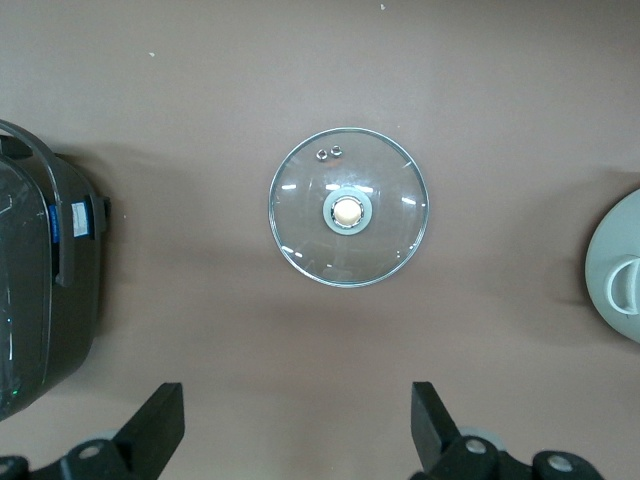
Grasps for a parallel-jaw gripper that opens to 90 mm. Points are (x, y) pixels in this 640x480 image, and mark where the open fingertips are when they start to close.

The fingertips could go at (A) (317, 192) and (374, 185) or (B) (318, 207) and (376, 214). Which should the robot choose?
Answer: B

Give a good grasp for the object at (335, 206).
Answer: [[319, 219], [376, 202]]

